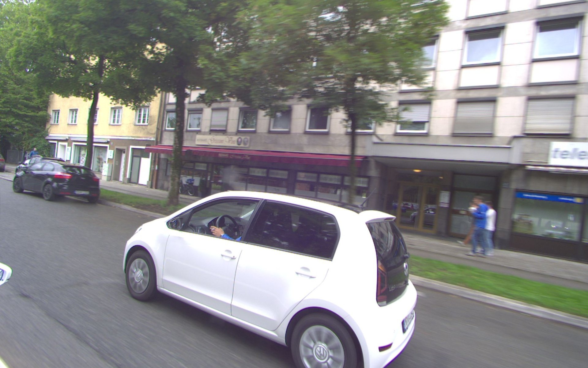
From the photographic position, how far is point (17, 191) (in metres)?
12.3

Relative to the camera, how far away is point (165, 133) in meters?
21.6

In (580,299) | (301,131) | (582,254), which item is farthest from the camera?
(301,131)

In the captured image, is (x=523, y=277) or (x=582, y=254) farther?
(x=582, y=254)

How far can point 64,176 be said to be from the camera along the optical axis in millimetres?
11235

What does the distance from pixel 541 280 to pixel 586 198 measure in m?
5.44

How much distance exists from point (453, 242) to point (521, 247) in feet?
7.54

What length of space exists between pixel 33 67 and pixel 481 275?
2001cm

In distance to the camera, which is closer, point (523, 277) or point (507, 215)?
point (523, 277)

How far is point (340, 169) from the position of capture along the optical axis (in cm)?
1481

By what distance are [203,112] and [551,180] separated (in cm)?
1816

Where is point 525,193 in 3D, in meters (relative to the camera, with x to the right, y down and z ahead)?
(8.54, 0.02, 11.23)

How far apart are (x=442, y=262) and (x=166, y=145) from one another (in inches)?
745

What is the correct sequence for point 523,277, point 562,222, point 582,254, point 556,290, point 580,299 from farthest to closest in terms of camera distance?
point 562,222, point 582,254, point 523,277, point 556,290, point 580,299

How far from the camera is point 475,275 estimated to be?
21.9ft

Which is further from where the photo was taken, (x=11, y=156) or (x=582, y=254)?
(x=11, y=156)

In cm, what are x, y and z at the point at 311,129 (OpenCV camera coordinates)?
(85, -317, 1580)

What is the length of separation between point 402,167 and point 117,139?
72.7ft

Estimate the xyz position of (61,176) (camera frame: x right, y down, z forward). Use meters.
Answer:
(-8.59, -0.56, 11.10)

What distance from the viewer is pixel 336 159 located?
45.4 feet

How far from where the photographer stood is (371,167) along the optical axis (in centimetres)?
1405

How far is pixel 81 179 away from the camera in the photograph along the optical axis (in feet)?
38.0

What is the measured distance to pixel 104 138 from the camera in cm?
2548
